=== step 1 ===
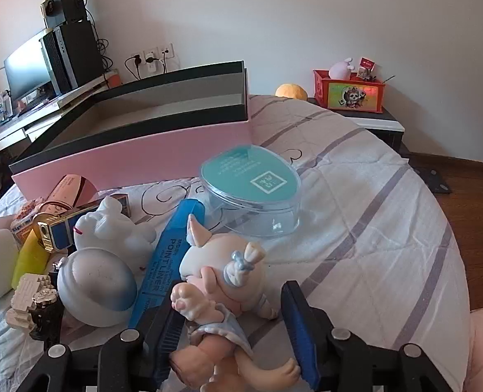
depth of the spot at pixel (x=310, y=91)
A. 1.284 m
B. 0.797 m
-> A
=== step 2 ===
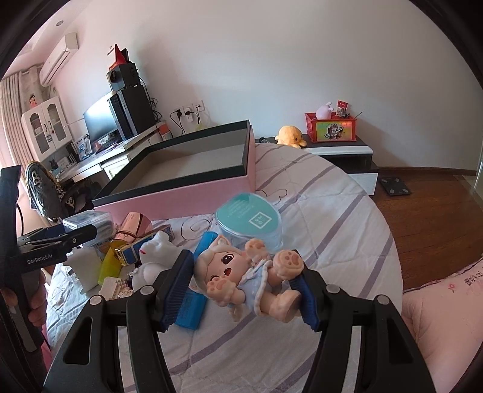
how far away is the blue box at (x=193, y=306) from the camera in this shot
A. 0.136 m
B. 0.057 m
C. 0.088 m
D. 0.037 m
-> A
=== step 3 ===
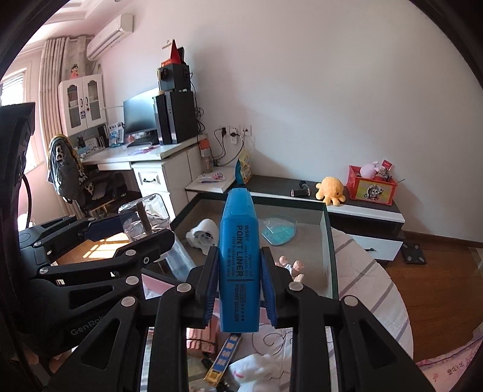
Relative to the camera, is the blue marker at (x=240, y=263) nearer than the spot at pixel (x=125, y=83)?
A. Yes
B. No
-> A
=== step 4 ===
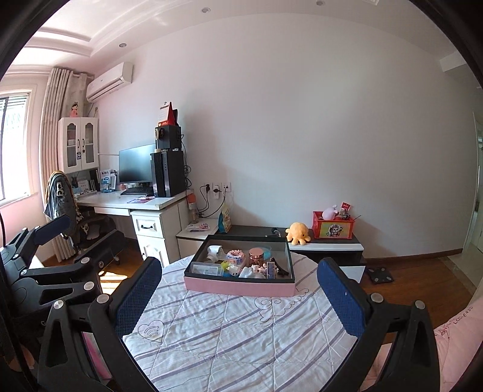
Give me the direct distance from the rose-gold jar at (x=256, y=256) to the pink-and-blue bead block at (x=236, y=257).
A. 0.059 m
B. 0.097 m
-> A
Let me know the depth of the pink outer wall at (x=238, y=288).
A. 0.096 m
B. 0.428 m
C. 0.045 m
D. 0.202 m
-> B
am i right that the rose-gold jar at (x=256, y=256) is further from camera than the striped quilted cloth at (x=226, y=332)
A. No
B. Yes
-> B
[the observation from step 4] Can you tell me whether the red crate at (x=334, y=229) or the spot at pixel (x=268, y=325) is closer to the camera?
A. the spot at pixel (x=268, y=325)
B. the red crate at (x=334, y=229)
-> A
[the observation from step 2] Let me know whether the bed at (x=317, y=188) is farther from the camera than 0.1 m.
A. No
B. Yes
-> B
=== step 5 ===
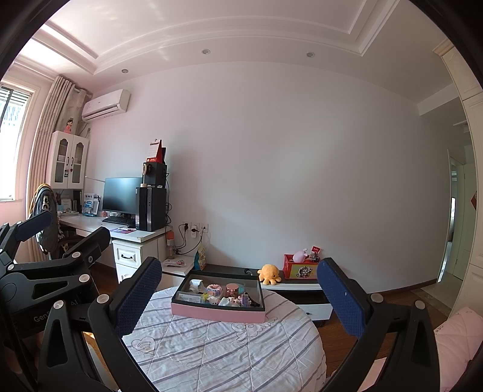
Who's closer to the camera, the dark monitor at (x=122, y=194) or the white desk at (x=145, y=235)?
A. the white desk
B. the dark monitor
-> A
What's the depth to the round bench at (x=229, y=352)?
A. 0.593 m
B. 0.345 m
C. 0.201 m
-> B
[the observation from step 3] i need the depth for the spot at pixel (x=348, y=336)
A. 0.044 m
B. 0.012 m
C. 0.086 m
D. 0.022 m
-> A
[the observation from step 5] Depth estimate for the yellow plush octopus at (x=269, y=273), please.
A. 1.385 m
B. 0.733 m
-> A
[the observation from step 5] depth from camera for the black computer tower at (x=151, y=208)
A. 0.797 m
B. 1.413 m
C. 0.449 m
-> B
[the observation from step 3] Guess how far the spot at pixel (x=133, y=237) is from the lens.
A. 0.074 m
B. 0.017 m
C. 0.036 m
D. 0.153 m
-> D
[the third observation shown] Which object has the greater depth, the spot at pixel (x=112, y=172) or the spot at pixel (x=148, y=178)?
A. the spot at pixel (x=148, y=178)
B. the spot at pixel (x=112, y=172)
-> B
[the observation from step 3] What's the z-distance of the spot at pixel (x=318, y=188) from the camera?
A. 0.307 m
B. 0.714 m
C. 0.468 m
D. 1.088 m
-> D
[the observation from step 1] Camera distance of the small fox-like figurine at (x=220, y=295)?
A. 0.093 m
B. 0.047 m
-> A
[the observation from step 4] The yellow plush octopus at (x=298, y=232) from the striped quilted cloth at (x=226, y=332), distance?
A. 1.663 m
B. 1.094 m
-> B
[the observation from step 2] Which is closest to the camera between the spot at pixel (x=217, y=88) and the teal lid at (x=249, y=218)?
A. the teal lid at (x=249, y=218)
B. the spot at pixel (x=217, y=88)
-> A
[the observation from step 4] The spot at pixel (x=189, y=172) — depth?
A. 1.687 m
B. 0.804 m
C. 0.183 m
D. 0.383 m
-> A
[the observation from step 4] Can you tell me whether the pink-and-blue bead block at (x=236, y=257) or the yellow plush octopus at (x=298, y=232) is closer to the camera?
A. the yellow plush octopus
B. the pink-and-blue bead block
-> B
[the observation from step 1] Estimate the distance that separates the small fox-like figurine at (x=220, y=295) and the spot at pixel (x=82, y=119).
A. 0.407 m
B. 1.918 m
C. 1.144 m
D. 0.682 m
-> A
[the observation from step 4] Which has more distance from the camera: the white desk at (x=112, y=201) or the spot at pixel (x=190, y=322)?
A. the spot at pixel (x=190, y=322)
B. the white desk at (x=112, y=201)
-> B
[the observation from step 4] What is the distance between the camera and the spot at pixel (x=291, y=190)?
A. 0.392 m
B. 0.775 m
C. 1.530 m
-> C
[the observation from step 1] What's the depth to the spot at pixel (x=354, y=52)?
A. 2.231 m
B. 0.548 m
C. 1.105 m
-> C
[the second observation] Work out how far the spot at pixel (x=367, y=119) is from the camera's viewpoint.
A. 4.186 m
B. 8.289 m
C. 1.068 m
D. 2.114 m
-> C
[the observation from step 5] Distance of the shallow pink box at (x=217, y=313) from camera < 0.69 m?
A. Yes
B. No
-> A
